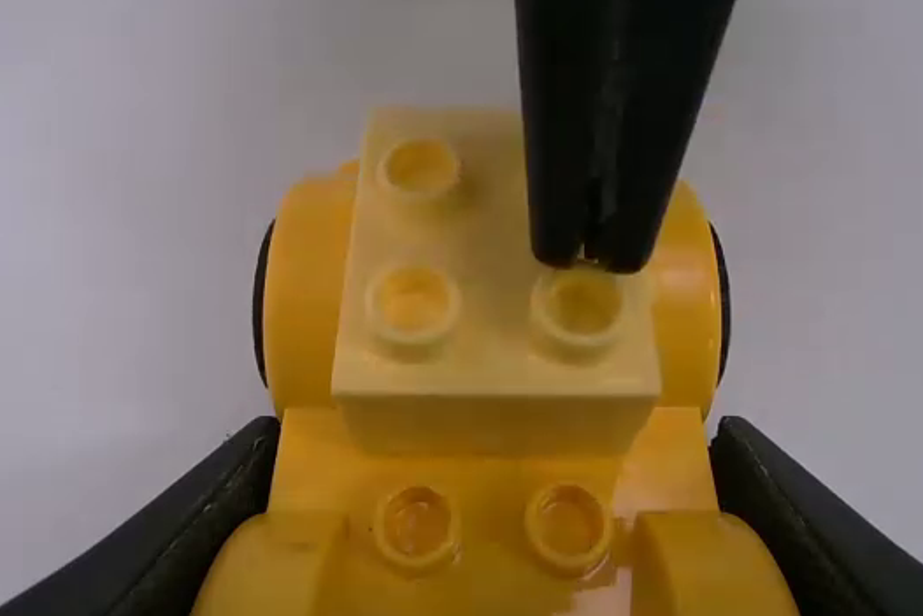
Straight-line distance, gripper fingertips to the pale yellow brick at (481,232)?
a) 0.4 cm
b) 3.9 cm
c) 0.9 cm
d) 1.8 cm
b) 3.9 cm
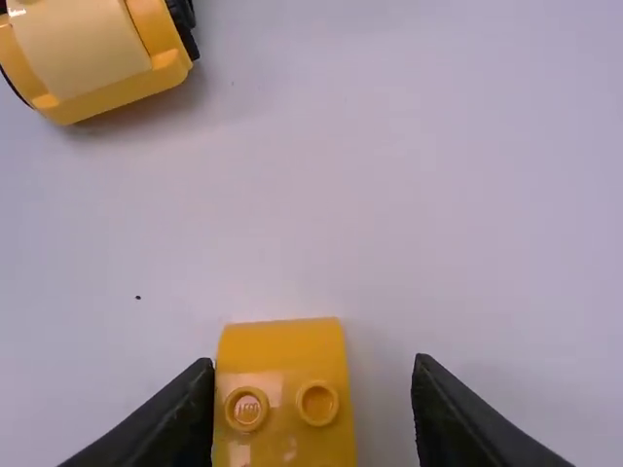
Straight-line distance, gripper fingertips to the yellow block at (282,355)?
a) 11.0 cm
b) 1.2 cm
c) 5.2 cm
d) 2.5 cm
b) 1.2 cm
